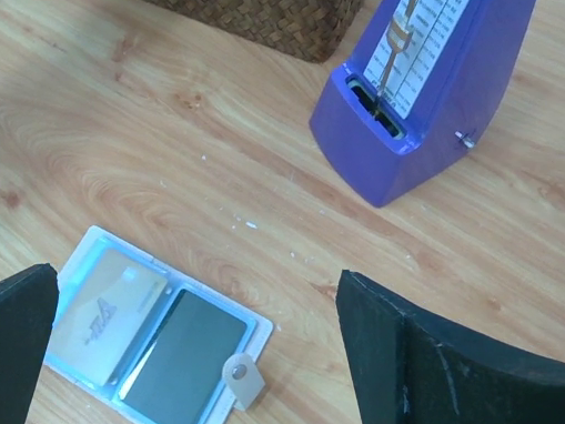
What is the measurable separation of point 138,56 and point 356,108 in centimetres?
21.6

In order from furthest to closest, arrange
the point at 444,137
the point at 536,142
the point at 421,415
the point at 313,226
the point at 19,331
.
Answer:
1. the point at 536,142
2. the point at 313,226
3. the point at 444,137
4. the point at 19,331
5. the point at 421,415

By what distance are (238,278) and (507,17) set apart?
0.735 ft

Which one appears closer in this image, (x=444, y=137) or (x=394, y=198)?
(x=444, y=137)

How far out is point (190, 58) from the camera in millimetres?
421

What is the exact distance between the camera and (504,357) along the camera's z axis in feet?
0.272

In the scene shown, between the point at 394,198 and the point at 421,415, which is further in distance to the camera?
the point at 394,198

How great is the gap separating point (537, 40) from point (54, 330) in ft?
1.489

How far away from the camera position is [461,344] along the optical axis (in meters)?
0.089

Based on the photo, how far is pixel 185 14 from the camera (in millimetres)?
435

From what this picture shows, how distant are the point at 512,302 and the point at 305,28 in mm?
253

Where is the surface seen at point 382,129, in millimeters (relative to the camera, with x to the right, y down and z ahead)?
(63, -54, 322)

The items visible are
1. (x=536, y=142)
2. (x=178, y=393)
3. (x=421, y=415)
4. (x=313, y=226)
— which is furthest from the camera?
(x=536, y=142)

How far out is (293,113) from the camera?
402mm

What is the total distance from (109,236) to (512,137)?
323 millimetres

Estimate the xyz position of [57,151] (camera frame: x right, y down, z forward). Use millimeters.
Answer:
(-191, -52, 382)

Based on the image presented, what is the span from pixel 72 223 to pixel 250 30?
0.733 feet

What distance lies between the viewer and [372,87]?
1.079 ft

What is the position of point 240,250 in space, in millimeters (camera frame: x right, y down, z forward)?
(-33, 29, 355)

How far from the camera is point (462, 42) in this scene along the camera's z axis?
0.257m

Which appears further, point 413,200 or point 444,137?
point 413,200

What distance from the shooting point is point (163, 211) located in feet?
1.198

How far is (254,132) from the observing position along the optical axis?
39.5cm
